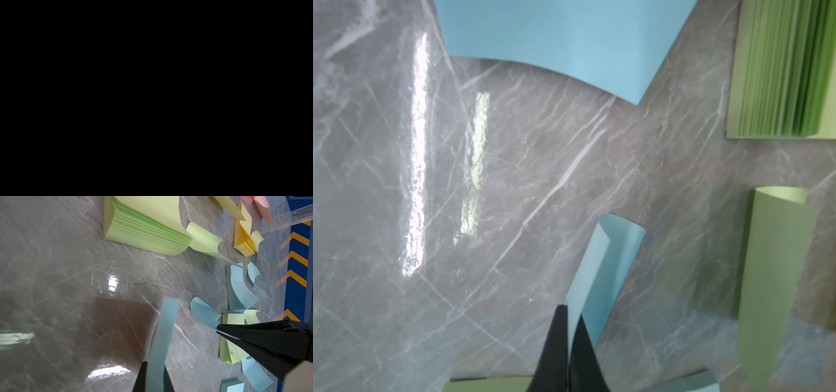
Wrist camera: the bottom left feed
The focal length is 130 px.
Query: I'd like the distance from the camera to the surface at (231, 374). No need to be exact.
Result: 0.26 m
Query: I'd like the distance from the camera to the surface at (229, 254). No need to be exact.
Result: 0.23 m
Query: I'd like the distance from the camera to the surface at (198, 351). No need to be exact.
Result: 0.19 m
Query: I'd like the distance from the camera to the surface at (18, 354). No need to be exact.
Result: 0.08 m
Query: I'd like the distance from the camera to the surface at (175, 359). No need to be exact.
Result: 0.16 m
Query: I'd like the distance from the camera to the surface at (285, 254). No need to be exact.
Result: 0.51 m
